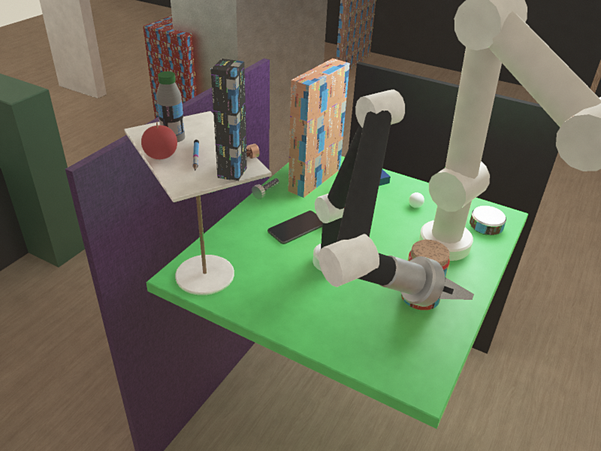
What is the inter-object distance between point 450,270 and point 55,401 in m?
1.503

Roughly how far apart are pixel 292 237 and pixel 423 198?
0.370 meters

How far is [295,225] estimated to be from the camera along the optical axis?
1.400 meters

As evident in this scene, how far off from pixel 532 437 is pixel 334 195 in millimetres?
1357

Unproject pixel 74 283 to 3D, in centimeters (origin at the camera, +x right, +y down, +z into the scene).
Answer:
(-99.5, 25.3, 250.5)

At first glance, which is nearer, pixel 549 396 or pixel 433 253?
pixel 433 253

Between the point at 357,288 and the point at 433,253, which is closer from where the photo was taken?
the point at 433,253

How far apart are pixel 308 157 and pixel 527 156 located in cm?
75.6

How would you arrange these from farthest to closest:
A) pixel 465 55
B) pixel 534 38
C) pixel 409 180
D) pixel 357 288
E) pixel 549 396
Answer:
pixel 549 396, pixel 409 180, pixel 357 288, pixel 465 55, pixel 534 38

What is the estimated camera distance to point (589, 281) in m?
2.635

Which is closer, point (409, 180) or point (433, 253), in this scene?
point (433, 253)

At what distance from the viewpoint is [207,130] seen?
1.128 m

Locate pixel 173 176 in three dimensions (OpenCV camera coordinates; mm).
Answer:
(-220, -86, 989)

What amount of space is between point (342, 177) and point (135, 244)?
0.584 m

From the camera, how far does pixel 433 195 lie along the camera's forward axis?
1.267 meters

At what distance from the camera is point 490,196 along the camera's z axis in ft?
6.237

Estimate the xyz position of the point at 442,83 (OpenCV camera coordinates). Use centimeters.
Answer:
(44.7, -44.5, 178.5)

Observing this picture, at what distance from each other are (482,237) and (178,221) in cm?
78.7

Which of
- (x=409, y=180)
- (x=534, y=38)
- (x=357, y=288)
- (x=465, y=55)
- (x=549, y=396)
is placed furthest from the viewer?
(x=549, y=396)

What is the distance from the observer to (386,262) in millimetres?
804

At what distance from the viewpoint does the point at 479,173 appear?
1.240m

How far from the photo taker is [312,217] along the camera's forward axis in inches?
56.30

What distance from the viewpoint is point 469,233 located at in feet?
4.449
